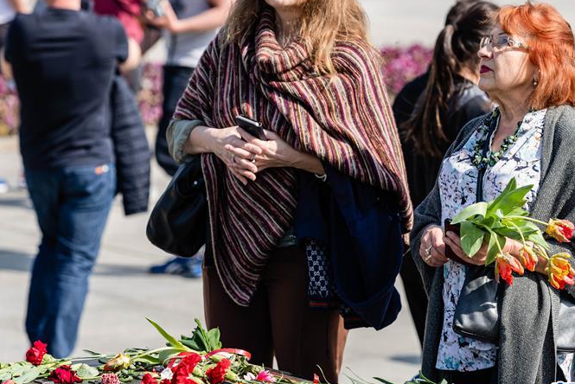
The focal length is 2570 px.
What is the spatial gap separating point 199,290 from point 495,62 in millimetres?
7792

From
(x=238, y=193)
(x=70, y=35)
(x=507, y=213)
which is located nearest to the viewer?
(x=507, y=213)

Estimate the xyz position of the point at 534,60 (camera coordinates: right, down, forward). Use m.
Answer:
(0.68, -0.36, 7.10)

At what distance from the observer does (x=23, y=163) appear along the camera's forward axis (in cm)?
1150

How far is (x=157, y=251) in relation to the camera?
16707 millimetres

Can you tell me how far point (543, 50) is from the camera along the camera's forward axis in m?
7.08

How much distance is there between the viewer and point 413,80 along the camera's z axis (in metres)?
10.1

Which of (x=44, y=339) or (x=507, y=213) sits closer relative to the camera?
(x=507, y=213)

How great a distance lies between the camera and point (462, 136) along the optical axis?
762 cm

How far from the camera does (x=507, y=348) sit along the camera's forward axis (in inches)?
270

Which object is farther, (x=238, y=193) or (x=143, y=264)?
(x=143, y=264)

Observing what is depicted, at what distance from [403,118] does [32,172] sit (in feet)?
6.76

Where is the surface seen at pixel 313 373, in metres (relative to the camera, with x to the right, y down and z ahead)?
(0.08, 0.58, 8.28)

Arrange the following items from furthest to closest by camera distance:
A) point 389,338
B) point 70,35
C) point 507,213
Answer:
point 389,338 > point 70,35 > point 507,213

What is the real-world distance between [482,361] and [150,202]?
11610 mm

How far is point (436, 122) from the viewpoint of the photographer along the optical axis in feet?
31.1

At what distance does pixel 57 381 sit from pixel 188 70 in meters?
8.89

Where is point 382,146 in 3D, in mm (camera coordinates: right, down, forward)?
(301, -144, 8139)

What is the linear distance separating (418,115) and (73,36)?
208 centimetres

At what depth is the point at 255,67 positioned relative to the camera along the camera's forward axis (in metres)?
8.05

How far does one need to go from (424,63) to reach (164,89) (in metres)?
14.7

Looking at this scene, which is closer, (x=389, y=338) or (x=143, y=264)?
(x=389, y=338)

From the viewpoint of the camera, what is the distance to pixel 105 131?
1165 cm
